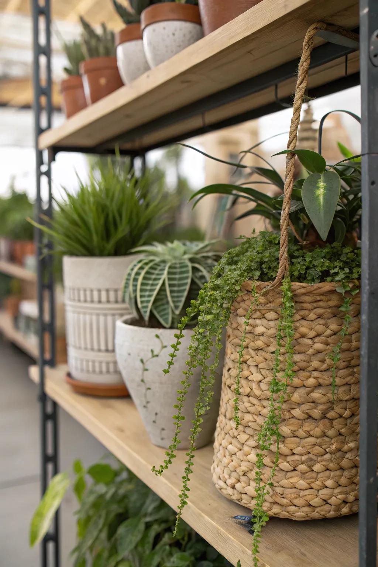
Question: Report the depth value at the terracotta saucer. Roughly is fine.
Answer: 1179 mm

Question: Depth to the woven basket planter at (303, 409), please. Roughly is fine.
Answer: 763 mm

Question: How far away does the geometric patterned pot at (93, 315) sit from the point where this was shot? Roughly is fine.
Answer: 1177 mm

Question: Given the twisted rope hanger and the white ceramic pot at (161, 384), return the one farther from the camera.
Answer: the white ceramic pot

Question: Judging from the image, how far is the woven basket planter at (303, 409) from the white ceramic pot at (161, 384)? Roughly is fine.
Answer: 242 mm

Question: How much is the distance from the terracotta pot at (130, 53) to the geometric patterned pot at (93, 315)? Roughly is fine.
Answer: 382 mm

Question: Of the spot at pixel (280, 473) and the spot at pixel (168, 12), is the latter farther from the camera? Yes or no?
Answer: yes

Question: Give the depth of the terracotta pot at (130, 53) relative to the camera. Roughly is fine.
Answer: 1046 mm

